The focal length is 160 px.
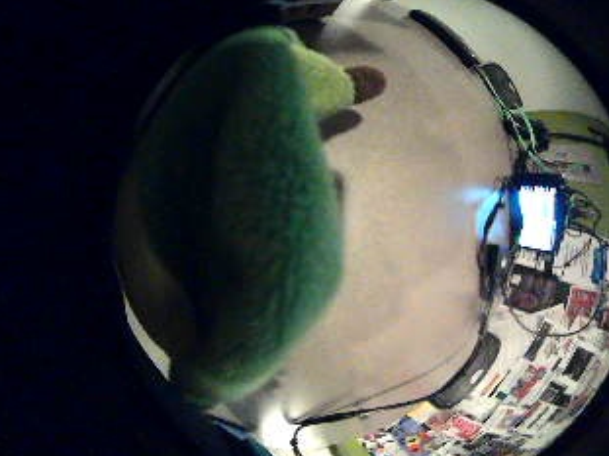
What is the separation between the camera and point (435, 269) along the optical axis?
0.292 ft

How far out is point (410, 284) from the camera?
0.088 metres

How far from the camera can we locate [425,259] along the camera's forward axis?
86 millimetres

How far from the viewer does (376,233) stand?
0.080 meters

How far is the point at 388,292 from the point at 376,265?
24 millimetres

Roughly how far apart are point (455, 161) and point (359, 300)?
0.428 feet

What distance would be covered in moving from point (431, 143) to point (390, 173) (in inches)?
1.87

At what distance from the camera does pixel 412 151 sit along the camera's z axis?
0.247 feet

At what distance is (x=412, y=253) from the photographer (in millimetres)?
84

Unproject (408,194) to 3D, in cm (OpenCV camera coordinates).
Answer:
(5.9, -2.1, 7.9)

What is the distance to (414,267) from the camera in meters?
0.086

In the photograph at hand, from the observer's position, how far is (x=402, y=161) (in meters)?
0.076

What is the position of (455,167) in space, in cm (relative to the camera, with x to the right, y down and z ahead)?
(11.3, -5.2, 8.0)

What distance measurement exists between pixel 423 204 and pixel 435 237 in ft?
0.092

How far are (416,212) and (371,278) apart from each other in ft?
0.164

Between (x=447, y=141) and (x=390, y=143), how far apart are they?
2.44 inches

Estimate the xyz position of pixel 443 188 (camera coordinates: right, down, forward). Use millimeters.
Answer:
(95, -30, 81)

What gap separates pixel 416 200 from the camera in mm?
80
